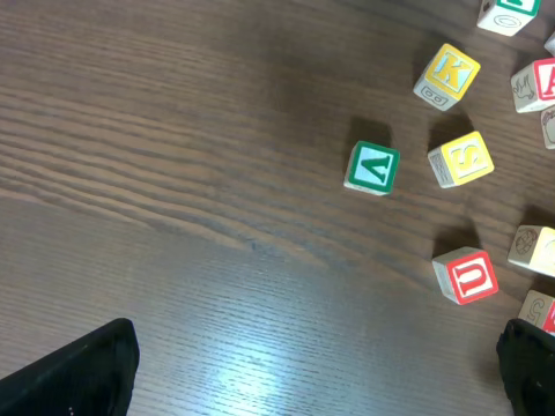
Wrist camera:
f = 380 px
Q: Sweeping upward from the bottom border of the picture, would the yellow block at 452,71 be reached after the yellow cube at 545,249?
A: Yes.
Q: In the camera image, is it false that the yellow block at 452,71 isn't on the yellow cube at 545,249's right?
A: No.
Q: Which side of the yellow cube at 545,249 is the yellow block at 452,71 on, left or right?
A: Left.
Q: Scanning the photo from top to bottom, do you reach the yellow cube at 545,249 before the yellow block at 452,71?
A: No.
